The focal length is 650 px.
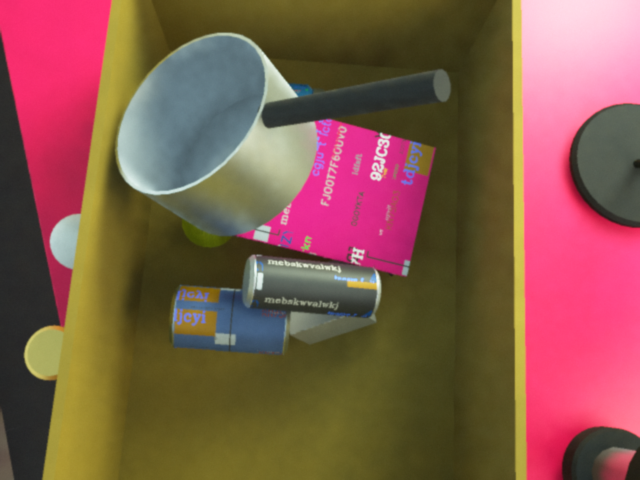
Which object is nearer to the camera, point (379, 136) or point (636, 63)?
point (379, 136)

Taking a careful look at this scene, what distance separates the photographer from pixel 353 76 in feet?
2.82

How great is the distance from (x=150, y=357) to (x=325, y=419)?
218mm

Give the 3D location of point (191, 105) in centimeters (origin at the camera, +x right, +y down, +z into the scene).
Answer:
(-13.5, -14.1, 68.6)

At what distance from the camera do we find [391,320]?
0.79 meters

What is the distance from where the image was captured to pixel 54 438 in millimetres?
541

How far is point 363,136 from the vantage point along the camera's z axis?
71.9cm

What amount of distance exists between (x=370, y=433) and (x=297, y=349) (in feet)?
0.42

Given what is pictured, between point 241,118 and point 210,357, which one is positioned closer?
point 241,118

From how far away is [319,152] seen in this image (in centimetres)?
71.2

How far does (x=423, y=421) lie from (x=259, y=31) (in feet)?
1.66

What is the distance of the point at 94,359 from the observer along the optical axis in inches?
24.46

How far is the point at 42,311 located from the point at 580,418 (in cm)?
112.8

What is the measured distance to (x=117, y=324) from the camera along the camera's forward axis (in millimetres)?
693

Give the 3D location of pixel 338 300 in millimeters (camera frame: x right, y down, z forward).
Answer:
(18, 60, 648)

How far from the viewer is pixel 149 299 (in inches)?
30.91
